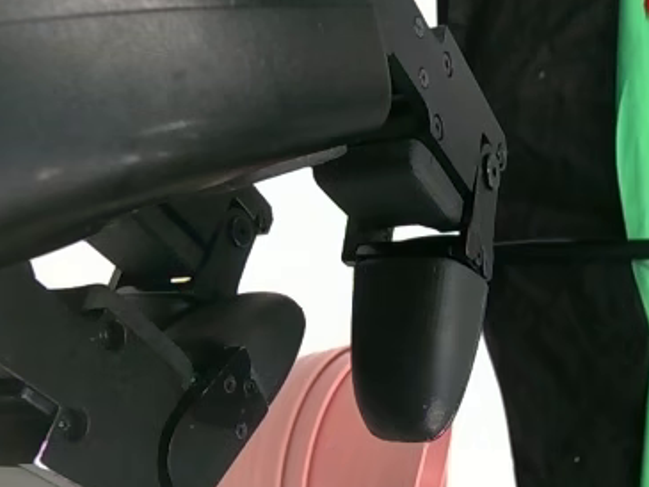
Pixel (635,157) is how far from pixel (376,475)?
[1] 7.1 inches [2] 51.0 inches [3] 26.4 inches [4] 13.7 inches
[3]

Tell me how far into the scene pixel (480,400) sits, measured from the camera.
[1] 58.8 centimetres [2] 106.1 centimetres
[1]

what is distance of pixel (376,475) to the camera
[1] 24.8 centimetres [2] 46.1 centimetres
[1]

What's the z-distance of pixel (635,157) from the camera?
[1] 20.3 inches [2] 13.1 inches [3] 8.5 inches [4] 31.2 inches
[4]

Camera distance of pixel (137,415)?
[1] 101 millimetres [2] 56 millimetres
[1]

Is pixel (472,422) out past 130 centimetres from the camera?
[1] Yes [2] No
[2]

